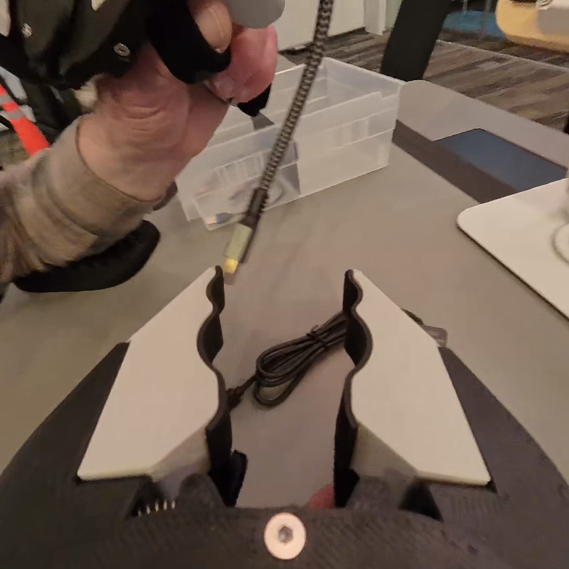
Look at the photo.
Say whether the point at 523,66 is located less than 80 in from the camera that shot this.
no
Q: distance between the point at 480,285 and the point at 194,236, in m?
0.330 m
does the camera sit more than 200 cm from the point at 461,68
yes
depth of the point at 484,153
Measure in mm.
462 mm
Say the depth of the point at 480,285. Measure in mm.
300 mm
